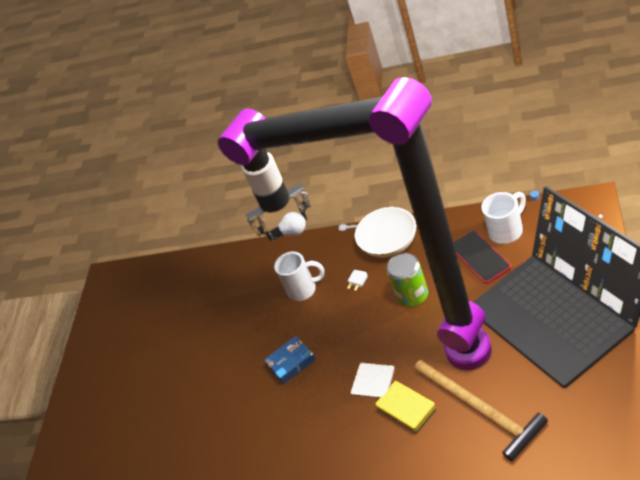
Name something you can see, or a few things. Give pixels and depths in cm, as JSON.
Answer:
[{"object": "bowl", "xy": [386, 232], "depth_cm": 231.9}, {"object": "tile", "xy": [372, 380], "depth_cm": 202.7}]

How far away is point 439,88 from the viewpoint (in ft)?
12.052

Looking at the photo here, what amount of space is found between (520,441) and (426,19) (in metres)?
2.255

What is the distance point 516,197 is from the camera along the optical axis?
2.175 metres

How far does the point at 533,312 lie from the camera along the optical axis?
202.0 cm

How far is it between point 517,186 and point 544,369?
4.504ft

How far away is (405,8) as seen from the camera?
136.71 inches

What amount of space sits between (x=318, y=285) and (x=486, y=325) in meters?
0.440

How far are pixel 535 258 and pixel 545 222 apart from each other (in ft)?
0.343

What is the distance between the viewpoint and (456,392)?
1.928 metres

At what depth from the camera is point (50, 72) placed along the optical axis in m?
4.634

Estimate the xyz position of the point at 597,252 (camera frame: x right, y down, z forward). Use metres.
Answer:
(0.580, 0.026, 1.945)

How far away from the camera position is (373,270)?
2253 mm

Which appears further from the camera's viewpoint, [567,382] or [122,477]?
[122,477]

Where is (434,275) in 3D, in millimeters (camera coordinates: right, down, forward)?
(221, 69, 1800)

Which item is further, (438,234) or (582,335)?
(582,335)

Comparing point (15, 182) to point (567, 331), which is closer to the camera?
point (567, 331)

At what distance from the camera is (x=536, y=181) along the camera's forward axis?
3.187 m
